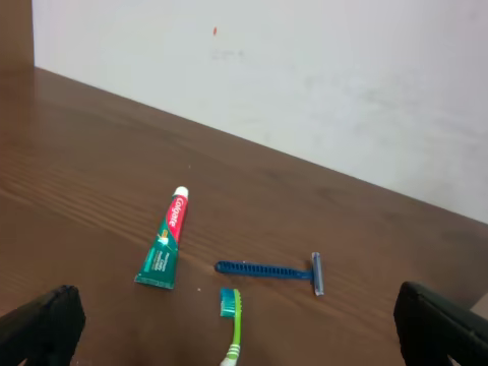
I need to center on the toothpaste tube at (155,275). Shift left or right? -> Left
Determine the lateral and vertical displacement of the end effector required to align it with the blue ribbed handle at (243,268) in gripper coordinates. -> 1.3 centimeters to the right; 15.3 centimeters down
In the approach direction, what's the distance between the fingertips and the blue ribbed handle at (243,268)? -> 19.3 centimeters
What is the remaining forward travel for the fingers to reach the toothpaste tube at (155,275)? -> 15.9 centimeters
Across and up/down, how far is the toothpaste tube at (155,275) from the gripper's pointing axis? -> 6.8 centimeters to the left; 13.1 centimeters down
